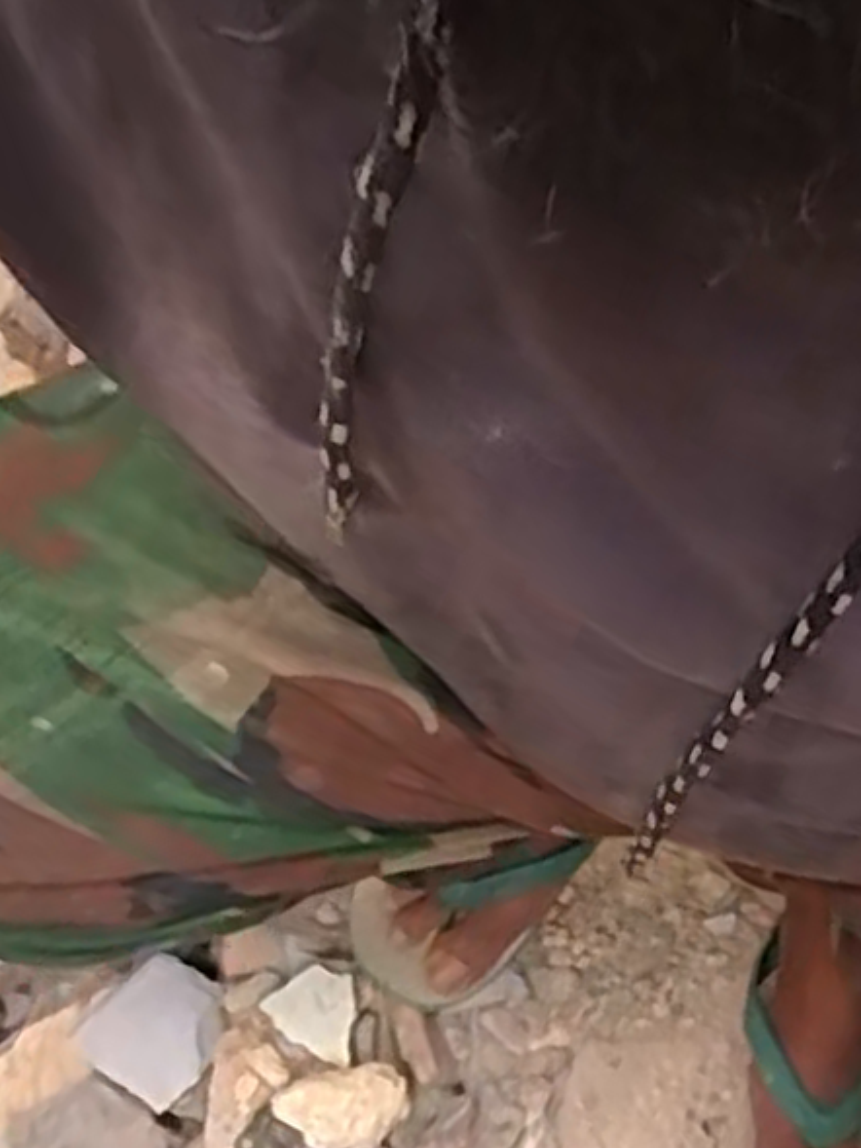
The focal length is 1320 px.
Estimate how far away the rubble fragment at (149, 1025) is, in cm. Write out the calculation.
Edges: (198, 970), (115, 1085)
Actual size ≈ 8.7 cm
Size in pixels = sqrt((198 - 115)^2 + (1085 - 970)^2) = 142 px
Depth = focal length * actual size / size in pixels = 1320 * 8.7 / 142 = 80.9 cm
